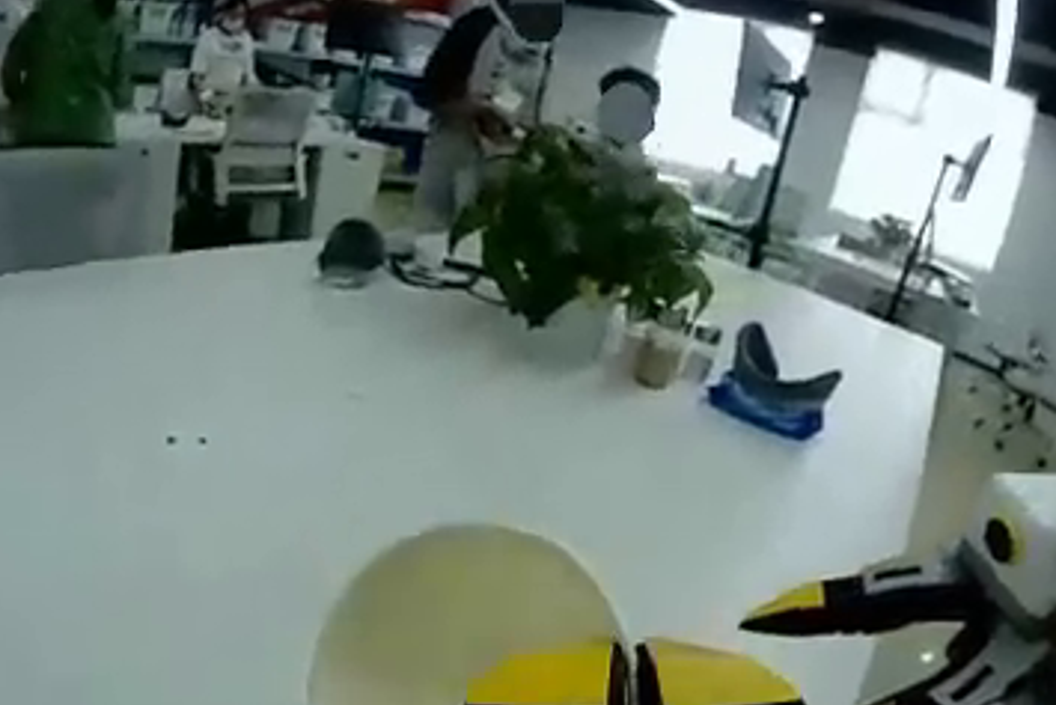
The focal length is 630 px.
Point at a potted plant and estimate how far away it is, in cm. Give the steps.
Pixel: (581, 227)
Edge pixels: (456, 230), (693, 217)
Apparent span = √((693 − 456)² + (230 − 217)²) = 237 px
True span ≈ 33.6 cm
Distance from the camera = focal length × true span ÷ apparent span = 630 × 33.6 ÷ 237 = 89.3 cm
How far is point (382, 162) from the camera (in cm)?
313.1
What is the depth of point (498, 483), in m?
0.599
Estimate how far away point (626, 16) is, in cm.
603.6
